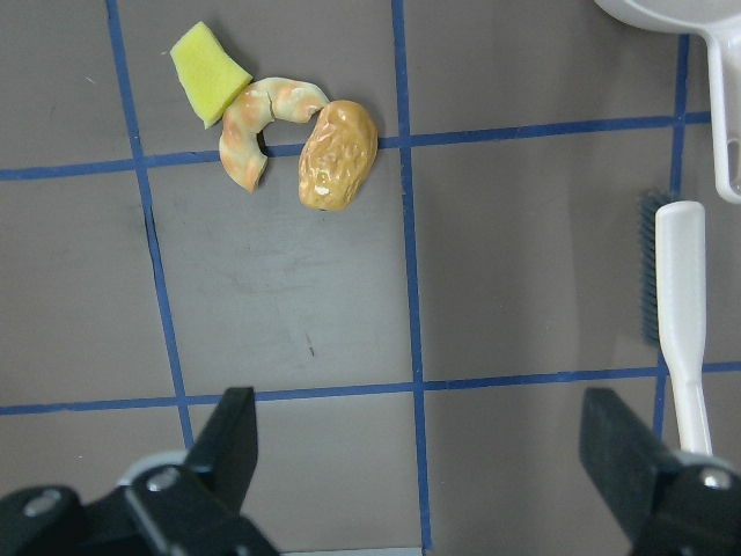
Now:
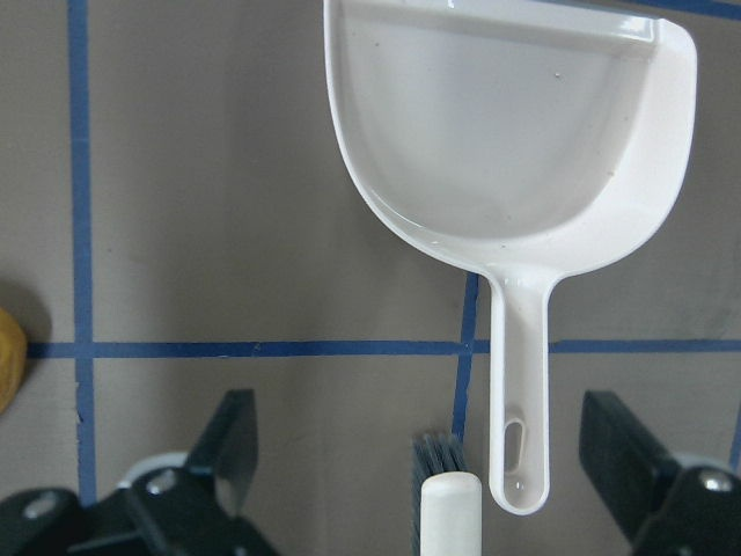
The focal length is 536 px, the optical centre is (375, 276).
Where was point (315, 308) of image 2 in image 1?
[558, 98]
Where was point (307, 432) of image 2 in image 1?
[557, 194]
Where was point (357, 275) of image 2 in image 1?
[589, 69]
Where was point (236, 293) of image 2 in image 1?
[502, 92]
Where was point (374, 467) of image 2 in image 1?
[609, 219]
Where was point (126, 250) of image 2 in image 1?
[429, 66]
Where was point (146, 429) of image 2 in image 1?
[447, 196]
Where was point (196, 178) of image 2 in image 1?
[471, 7]
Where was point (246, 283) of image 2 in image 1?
[508, 83]
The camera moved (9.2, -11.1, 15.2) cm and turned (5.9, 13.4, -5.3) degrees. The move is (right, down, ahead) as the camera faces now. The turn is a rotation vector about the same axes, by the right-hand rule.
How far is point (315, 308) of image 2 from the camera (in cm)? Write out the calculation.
In image 1: (558, 98)
Lens distortion: small
With the camera's turn undone = (558, 98) rotated by (-5.9, -13.4, 5.3) degrees = (435, 176)
Shift in y = 176 − 308 = -132 px
Pixels from centre = 176 − 276 = -100 px
Depth = (focal length × move down − pixels from centre × move ahead) / shift = (536 × (-11.1) − (-100) × 15.2) / (-132) = (-5949.6 − (-1520)) / (-132) = -4429.6 / (-132) = 33.6 cm
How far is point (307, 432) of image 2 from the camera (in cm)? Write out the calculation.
In image 1: (557, 194)
Lens distortion: small
With the camera's turn undone = (557, 194) rotated by (-5.9, -13.4, 5.3) degrees = (428, 263)
Shift in y = 263 − 432 = -169 px
Pixels from centre = 263 − 276 = -13 px
Depth = (focal length × move down − pixels from centre × move ahead) / shift = (536 × (-11.1) − (-13) × 15.2) / (-169) = (-5949.6 − (-197.6)) / (-169) = -5752 / (-169) = 34.0 cm
